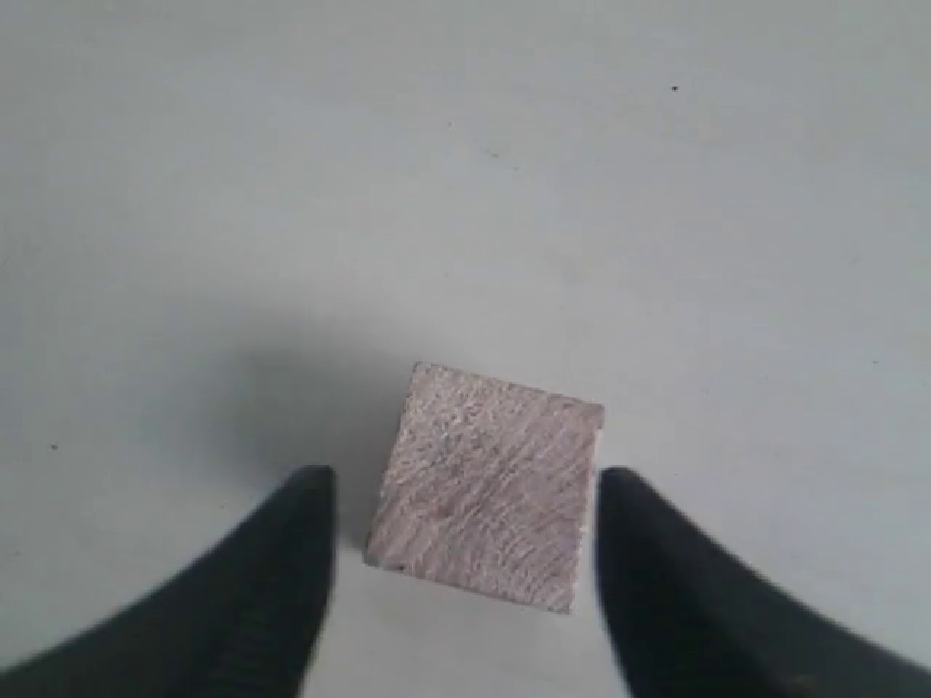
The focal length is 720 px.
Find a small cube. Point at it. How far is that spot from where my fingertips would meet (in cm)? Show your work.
Where the fingertips would meet: at (460, 510), depth ≈ 12.0 cm
Small cube: at (486, 486), depth ≈ 16.4 cm
Forward = object depth − fingertip depth = 16.4 − 12.0 = 4.4 cm
Right of the fingertips ≈ 0.6 cm
Down from the fingertips ≈ 0.6 cm
Straight-line distance = √(forward² + right² + down²) = √(4.4² + 0.6² + 0.6²) = 4.5 cm
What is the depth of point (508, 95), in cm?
25.8
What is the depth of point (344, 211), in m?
0.242
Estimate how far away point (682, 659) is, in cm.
8.2
